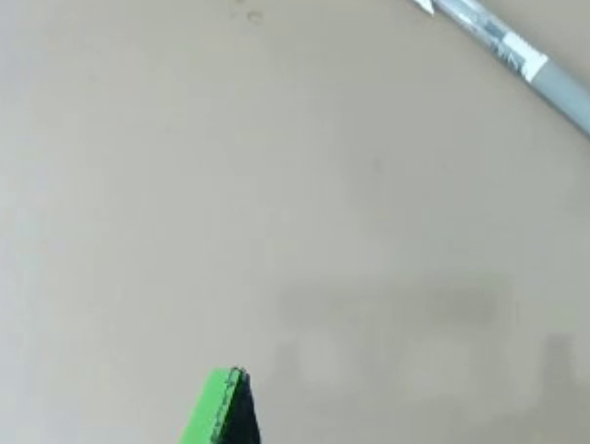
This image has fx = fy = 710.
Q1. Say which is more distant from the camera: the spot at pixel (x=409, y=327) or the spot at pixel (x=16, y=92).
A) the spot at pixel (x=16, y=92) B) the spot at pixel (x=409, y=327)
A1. A)

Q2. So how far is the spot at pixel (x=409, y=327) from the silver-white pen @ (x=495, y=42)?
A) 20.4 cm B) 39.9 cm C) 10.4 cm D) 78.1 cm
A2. C)

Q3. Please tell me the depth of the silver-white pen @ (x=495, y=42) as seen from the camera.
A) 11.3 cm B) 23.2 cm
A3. B)

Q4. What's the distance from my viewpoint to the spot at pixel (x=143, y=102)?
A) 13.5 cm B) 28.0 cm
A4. B)

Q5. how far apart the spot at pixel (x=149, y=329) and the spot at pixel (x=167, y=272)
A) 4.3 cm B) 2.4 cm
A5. B)

